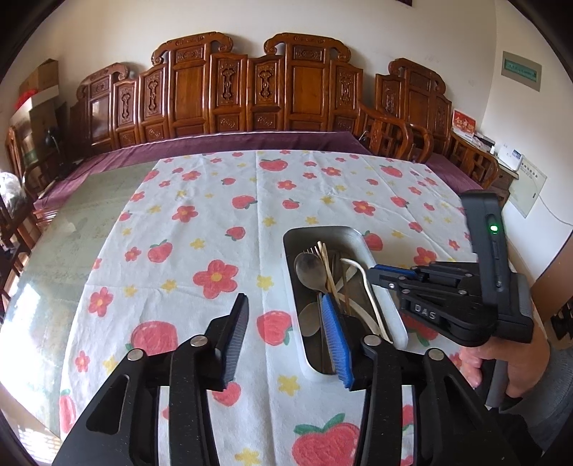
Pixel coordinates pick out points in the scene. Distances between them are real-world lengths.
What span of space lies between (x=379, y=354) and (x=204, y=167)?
615mm

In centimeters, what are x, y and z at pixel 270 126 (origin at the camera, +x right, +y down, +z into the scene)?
(-9.0, -69.2, 117.0)

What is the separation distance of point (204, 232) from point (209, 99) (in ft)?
3.542

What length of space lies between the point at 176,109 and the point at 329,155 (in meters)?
1.021

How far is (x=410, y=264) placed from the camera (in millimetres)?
356

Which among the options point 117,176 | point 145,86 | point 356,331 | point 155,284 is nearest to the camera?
point 356,331

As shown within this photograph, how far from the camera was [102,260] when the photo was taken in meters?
0.315

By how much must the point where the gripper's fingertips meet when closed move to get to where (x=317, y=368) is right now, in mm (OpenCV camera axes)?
(38, 114, 101)

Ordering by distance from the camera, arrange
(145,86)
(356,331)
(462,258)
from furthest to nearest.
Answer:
1. (145,86)
2. (462,258)
3. (356,331)

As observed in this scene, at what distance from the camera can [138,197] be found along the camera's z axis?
46.0 centimetres

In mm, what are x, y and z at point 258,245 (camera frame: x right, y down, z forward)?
(-46, 2, 369)

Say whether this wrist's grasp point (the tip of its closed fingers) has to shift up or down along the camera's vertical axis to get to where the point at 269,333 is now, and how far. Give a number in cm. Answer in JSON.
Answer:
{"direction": "down", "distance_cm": 7.8}

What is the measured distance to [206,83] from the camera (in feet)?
3.181

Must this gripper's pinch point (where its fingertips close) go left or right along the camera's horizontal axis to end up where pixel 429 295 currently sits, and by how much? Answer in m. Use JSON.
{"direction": "right", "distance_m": 0.114}

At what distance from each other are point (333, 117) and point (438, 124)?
2.810 feet

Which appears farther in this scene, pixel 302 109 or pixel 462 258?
pixel 302 109

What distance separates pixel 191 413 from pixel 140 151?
135.4 centimetres

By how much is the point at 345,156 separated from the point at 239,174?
0.363 meters

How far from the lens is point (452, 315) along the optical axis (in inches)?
4.47

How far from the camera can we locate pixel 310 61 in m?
0.958

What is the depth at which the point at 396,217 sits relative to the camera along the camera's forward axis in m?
0.455

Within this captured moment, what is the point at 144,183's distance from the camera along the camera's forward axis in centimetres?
50.5

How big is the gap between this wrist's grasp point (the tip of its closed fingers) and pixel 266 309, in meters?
0.167

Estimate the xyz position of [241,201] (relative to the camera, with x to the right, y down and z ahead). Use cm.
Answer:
(-9.6, -9.0, 45.5)

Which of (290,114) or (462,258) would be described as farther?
(290,114)

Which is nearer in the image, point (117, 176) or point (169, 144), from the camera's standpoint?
point (117, 176)

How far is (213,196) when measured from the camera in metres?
0.463
